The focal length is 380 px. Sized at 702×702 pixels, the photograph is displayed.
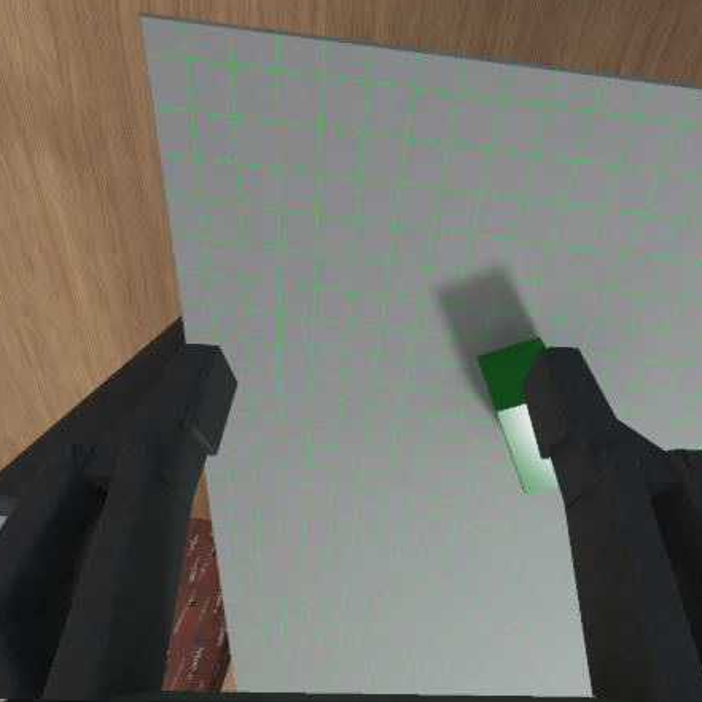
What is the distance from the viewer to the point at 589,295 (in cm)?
20.9

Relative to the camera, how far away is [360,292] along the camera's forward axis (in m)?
0.225

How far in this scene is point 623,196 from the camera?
18.0 centimetres

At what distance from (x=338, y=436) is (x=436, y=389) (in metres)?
0.083

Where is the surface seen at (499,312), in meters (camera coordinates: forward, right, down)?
(0.221, 0.090, -0.024)

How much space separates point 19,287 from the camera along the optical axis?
3.807 feet

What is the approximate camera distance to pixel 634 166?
0.567 ft

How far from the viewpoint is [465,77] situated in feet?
0.537

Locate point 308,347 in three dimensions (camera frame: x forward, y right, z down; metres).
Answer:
(0.249, -0.026, -0.003)

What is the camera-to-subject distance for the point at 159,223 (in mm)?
1010

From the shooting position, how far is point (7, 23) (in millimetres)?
820

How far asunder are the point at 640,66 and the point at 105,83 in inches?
45.31
